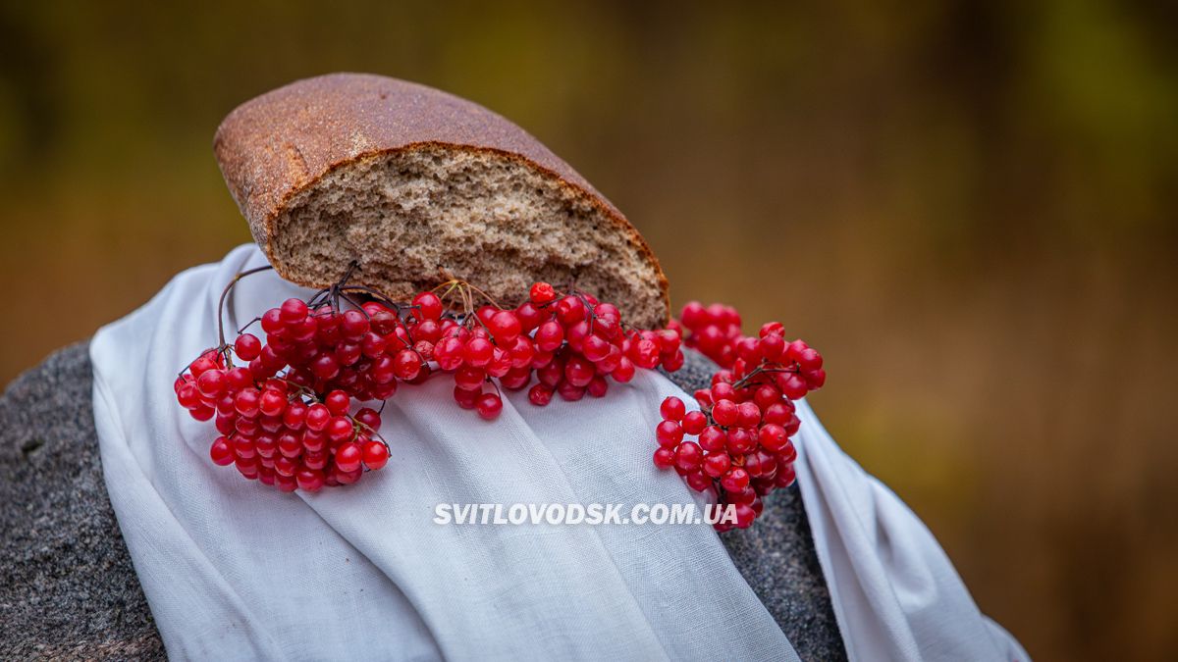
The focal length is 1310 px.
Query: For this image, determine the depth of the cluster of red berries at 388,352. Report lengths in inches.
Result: 16.4 inches
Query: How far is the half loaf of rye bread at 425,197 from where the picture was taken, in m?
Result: 0.440 metres
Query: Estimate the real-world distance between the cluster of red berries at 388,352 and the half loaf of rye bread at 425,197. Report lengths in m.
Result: 0.058 metres
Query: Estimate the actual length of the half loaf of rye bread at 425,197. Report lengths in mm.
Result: 159 millimetres
